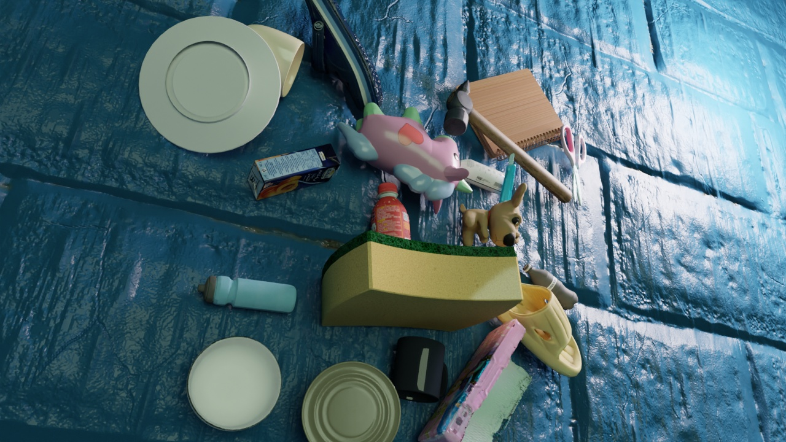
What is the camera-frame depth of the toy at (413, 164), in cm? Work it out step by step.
Edges: (362, 117), (471, 192)
Physical size across the line of sight ≈ 22.0 cm
Size in pixels = sqrt((471 - 362)^2 + (192 - 117)^2) = 132 px
Focal length ≈ 560 px
Depth = focal length * physical size / size in pixels = 560 * 22.0 / 132 = 93.3 cm
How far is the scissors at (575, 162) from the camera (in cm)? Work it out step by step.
Edges: (563, 125), (581, 203)
Physical size across the line of sight ≈ 16.5 cm
Size in pixels = sqrt((581 - 563)^2 + (203 - 125)^2) = 80 px
Depth = focal length * physical size / size in pixels = 560 * 16.5 / 80 = 115.5 cm
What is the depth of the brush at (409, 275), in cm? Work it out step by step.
Edges: (322, 277), (521, 285)
Physical size across the line of sight ≈ 28.1 cm
Size in pixels = sqrt((521 - 322)^2 + (285 - 277)^2) = 199 px
Depth = focal length * physical size / size in pixels = 560 * 28.1 / 199 = 79.1 cm
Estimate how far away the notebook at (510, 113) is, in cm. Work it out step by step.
Edges: (473, 129), (551, 104)
Physical size across the line of sight ≈ 16.6 cm
Size in pixels = sqrt((551 - 473)^2 + (129 - 104)^2) = 82 px
Depth = focal length * physical size / size in pixels = 560 * 16.6 / 82 = 113.4 cm
